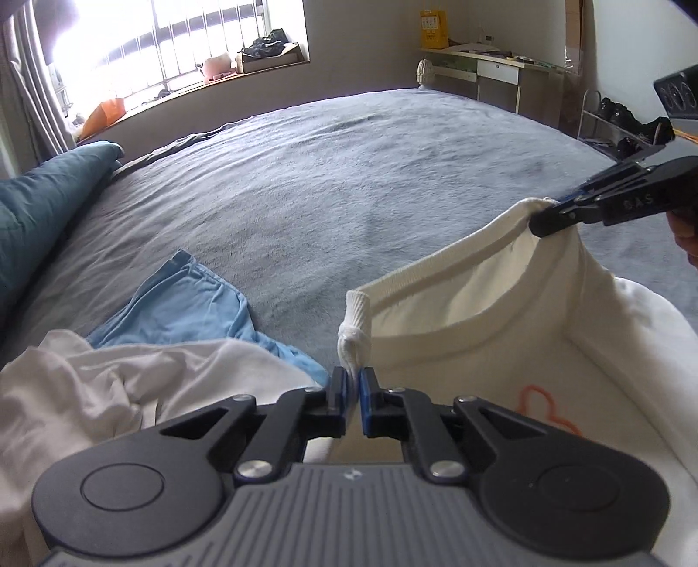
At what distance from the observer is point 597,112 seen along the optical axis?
107.3cm

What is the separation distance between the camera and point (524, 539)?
0.037m

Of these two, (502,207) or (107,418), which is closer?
(107,418)

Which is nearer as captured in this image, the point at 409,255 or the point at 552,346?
the point at 552,346

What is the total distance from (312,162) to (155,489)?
64.6 cm

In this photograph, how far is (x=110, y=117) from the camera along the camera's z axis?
1.175 meters

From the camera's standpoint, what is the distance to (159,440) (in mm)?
63

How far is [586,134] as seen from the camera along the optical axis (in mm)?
1235

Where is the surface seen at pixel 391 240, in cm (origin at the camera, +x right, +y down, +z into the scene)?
(5.2, -7.4, 41.0)

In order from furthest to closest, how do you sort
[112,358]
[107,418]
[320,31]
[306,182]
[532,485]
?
[320,31]
[306,182]
[112,358]
[107,418]
[532,485]

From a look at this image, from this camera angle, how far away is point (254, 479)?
0.186ft

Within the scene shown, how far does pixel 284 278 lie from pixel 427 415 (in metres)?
0.314

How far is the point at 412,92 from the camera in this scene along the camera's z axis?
108.6 centimetres

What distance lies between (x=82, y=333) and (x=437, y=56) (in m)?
2.084

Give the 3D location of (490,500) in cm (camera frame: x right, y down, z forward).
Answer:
(2.6, 3.8, 4.8)

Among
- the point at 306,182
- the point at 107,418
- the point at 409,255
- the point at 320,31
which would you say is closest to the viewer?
the point at 107,418

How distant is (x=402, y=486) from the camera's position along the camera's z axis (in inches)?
2.19

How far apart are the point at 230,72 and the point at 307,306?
1.869 meters

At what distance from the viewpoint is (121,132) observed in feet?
4.005

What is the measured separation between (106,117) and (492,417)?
6.423 feet

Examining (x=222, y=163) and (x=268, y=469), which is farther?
(x=222, y=163)

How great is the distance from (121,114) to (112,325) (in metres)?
1.716

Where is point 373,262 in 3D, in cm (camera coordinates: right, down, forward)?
(2.7, -4.2, 38.2)
